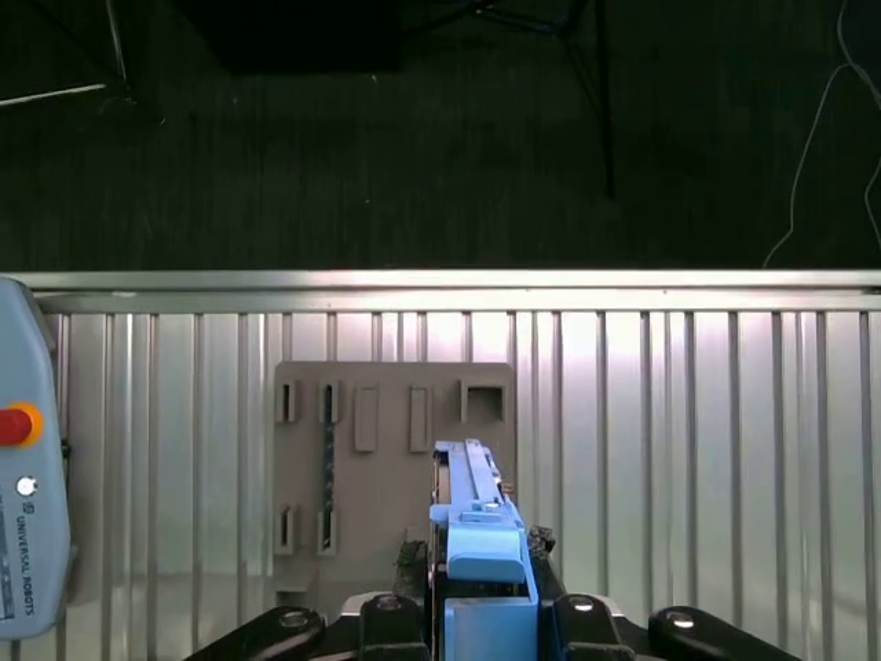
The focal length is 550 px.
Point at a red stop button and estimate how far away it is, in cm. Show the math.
Location: (17, 426)
Edges: (16, 409), (16, 445)
Span in the image = 445 - 409 = 36 px
Real span ≈ 2.8 cm
Depth = focal length · real span / span in the image = 550 · 2.8 / 36 = 42.8 cm
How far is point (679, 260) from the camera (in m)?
1.315
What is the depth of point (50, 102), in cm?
123.5
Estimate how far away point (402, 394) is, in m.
0.469
